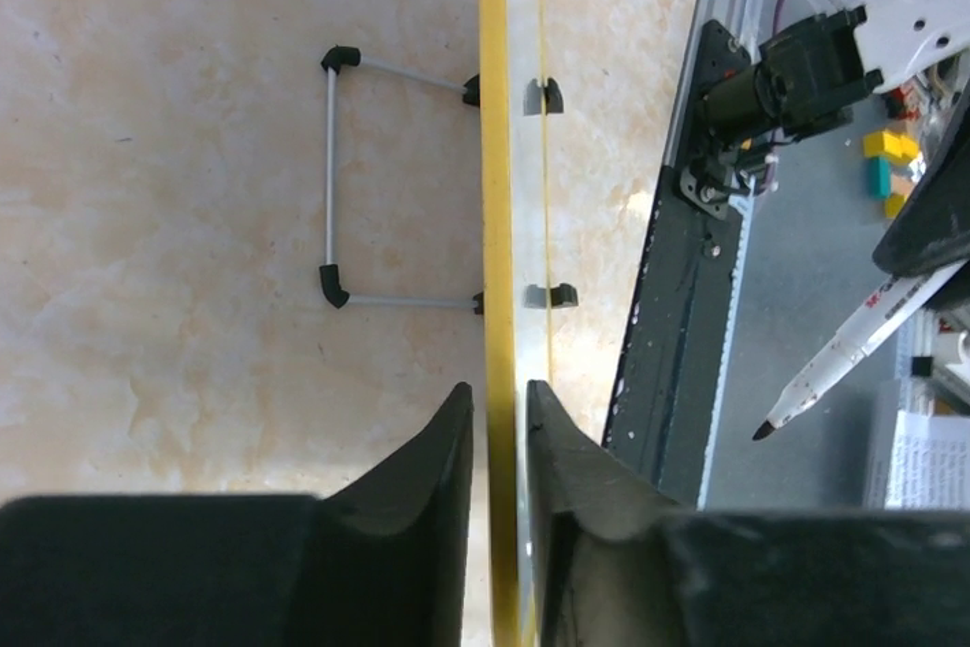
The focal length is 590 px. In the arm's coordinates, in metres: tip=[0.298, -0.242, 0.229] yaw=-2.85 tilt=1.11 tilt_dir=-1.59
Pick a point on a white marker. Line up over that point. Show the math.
White marker: at (903, 294)
Where the gripper would land: (296, 402)
Gap right in the picture ≈ 0.082 m
Gap up in the picture ≈ 0.024 m
Picture right, in the arm's axes = (cos(yaw), sin(yaw)) = (cos(-2.85), sin(-2.85)) = (-0.958, -0.287)
Picture up, in the arm's axes = (-sin(yaw), cos(yaw)) = (0.287, -0.958)
Move = gap right × picture right + gap up × picture up = 0.082 × (-0.958, -0.287) + 0.024 × (0.287, -0.958) = (-0.072, -0.047) m
New position = tip + move = (0.298, -0.242) + (-0.072, -0.047) = (0.226, -0.289) m
Distance to move = √((-0.072)² + (-0.047)²) = 0.086 m
Lined up before the move (within 0.02 m)? 0.086 ≥ 0.02, so no
